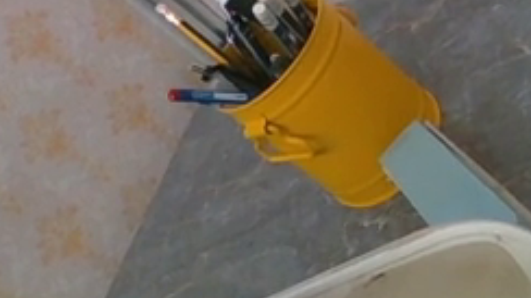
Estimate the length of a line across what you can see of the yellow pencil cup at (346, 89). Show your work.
Physical size ≈ 8.3 cm
Edges: (301, 165), (373, 46)
Size in pixels = √((373 − 301)² + (165 − 46)²) = 139 px
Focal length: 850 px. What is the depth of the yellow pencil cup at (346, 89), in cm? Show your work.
Depth = focal length × physical size ÷ size in pixels = 850 × 8.3 ÷ 139 = 50.8 cm
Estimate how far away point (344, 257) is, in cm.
52.4
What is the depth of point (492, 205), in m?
0.373
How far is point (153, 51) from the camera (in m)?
0.888
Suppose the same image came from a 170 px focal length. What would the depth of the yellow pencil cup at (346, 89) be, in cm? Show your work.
Depth = focal length × physical size ÷ size in pixels = 170 × 8.3 ÷ 139 = 10.2 cm
